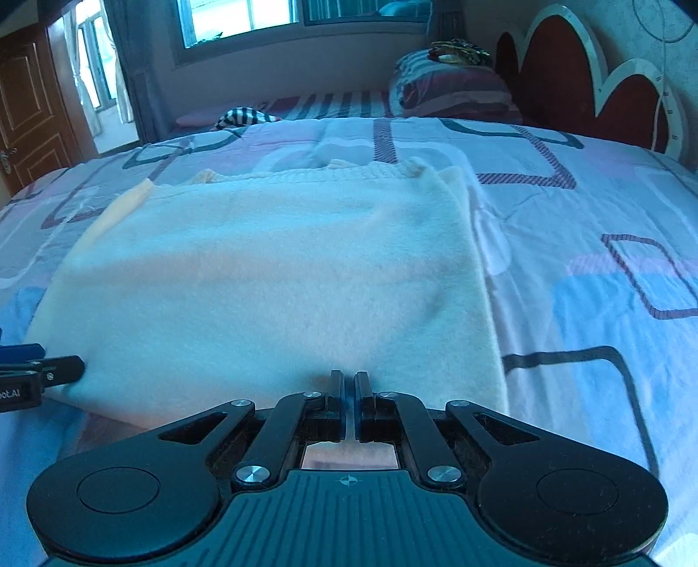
How far back from the lens is the surface at (x=515, y=365) (inches)? 6.5 inches
How far back from the lens is the surface at (x=451, y=135) (inches)? 15.6 inches
How far back from the lens is the surface at (x=521, y=528) (inches)? 1.5 inches
How far back from the lens is the surface at (x=393, y=136) (inches)? 15.7 inches
How far back from the lens is the surface at (x=99, y=393) (inches)? 6.2 inches
